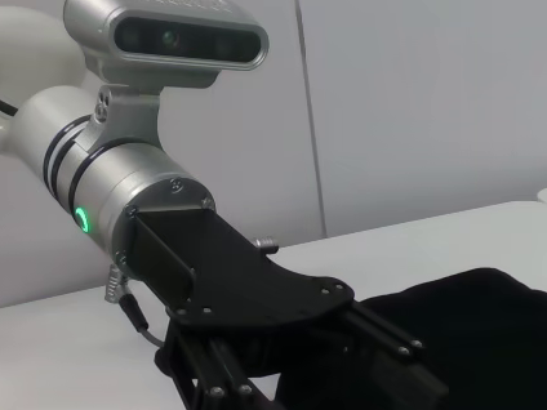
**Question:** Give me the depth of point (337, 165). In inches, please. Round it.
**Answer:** 32 in.

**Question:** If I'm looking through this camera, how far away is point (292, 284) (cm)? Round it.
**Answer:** 34 cm.

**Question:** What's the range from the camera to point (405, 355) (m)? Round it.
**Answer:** 0.32 m.

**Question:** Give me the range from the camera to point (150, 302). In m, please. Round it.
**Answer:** 0.68 m.

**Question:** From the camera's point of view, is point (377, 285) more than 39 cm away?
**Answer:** Yes.

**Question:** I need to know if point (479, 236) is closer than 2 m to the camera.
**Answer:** Yes.

